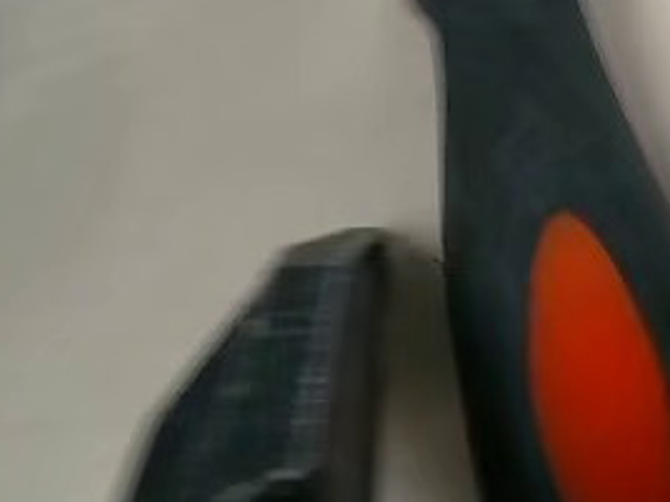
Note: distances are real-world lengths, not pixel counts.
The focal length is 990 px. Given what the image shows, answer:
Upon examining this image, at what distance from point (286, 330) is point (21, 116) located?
0.056 meters

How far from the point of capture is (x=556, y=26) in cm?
9.6

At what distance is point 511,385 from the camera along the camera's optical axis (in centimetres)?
8.5

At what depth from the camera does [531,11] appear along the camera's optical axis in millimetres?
97

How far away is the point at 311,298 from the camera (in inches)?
3.35

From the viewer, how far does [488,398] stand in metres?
0.087

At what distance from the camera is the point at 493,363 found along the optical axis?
3.43 inches

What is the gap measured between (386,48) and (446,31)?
0.040 feet

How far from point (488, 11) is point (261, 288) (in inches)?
1.44

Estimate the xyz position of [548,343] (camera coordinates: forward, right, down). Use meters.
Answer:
(0.084, 0.019, 0.008)

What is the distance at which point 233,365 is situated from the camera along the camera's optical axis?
0.075 meters

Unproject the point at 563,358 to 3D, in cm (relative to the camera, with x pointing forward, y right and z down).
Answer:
(8.3, 2.0, 0.9)

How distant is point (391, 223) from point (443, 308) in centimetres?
1.1

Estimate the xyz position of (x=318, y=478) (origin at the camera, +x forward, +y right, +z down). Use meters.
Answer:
(0.065, -0.001, 0.015)

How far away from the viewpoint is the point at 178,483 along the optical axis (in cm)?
6.6

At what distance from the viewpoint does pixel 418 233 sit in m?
0.105
